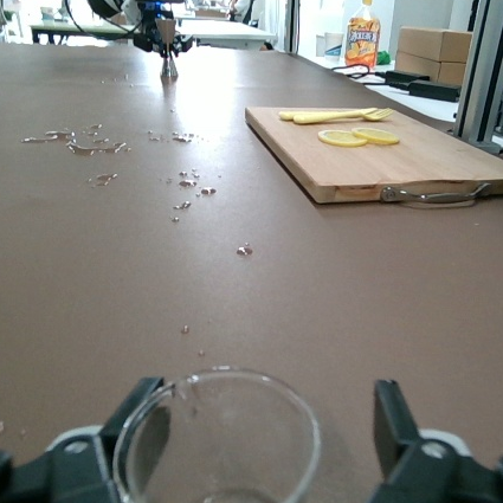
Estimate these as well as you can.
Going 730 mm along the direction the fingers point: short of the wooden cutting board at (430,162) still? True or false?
False
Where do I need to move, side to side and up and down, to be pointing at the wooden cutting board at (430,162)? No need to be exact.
147 mm right and 93 mm up
